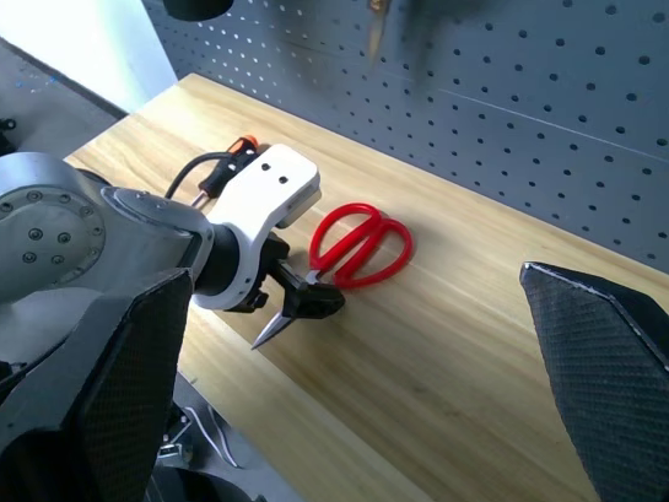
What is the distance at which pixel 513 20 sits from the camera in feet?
1.095

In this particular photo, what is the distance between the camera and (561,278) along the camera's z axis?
91 millimetres

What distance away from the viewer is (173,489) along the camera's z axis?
0.426 meters

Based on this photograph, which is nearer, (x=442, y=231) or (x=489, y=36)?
(x=489, y=36)

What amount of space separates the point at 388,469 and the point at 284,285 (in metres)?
0.151

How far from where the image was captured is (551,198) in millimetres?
439

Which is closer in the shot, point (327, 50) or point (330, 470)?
point (330, 470)

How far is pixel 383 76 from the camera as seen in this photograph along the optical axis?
46.9cm

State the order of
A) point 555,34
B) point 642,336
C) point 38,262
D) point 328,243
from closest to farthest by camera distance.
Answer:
point 642,336 < point 38,262 < point 555,34 < point 328,243

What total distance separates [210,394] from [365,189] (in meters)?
0.246

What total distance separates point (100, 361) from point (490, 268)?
0.382 metres

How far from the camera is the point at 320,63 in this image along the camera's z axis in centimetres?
51.6

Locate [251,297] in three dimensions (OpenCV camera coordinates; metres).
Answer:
(-0.063, 0.035, 0.362)

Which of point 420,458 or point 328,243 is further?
point 328,243

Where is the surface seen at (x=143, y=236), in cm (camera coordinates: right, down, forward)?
(-10.1, -0.8, 24.9)

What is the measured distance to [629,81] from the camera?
0.313 m

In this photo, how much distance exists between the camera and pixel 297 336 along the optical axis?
0.406 m

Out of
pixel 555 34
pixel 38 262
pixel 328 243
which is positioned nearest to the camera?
pixel 38 262

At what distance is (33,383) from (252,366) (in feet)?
1.130

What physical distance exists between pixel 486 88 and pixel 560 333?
0.350 m

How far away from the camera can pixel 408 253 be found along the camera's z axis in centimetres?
43.0

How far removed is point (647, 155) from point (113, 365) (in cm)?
38.4

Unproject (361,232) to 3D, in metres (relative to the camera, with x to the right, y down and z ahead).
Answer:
(0.025, -0.017, 0.452)
